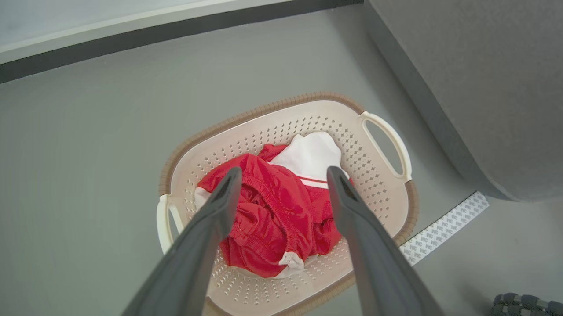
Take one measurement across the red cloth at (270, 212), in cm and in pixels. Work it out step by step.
Actual span: about 16.5 cm
Edge pixels: (247, 154), (287, 252)
Span in the image = sqrt((287 - 247)^2 + (252 - 154)^2) = 106 px
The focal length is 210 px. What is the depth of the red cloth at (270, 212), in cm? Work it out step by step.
Distance from the camera = focal length * actual span / span in the image = 210 * 16.5 / 106 = 32.7 cm
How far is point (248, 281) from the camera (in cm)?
31.3
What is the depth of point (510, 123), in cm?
31.3
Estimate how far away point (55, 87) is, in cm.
40.7
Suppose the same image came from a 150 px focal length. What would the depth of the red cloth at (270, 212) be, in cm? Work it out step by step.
Distance from the camera = focal length * actual span / span in the image = 150 * 16.5 / 106 = 23.3 cm
